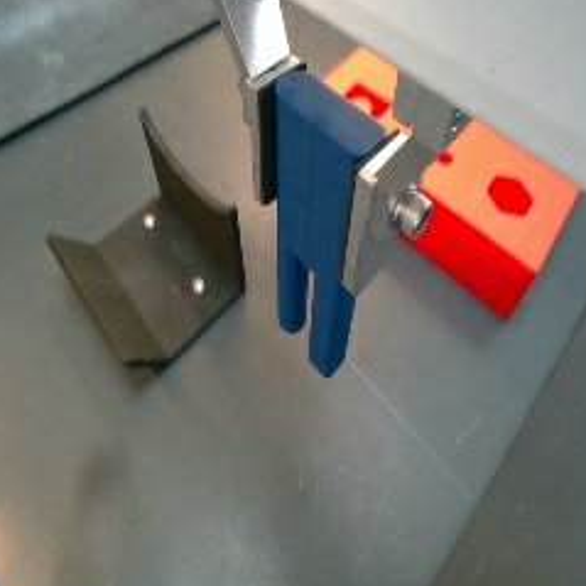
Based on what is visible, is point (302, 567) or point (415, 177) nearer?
point (415, 177)

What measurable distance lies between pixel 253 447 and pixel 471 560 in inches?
5.71

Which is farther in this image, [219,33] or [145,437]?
[219,33]

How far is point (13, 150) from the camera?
40.8 centimetres

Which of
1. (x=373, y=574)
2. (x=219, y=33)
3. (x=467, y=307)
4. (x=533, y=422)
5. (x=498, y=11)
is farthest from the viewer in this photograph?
(x=219, y=33)

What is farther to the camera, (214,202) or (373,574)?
(214,202)

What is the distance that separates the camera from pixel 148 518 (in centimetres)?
24.7

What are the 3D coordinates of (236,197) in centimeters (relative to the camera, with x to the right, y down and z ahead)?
(-5.5, -7.0, 37.7)

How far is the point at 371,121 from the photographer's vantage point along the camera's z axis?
0.119 metres

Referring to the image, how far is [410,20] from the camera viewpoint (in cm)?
7.5

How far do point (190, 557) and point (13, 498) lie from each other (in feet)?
0.409

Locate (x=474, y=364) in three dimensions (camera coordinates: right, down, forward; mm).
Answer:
(142, 42, 298)

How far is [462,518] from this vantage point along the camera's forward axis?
248 mm

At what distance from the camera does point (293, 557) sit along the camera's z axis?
23.7 cm

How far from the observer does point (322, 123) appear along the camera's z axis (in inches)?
4.66

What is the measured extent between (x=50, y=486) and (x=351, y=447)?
207 mm

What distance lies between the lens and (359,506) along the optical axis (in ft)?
0.824

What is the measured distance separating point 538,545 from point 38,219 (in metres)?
0.438

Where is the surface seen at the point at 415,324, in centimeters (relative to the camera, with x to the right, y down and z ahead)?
(10.0, 2.0, 31.3)

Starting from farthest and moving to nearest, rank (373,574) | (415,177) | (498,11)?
(373,574) > (415,177) > (498,11)

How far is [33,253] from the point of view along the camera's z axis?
34.5 cm

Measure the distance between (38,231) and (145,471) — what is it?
0.709ft

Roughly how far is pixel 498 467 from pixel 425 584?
0.082 meters
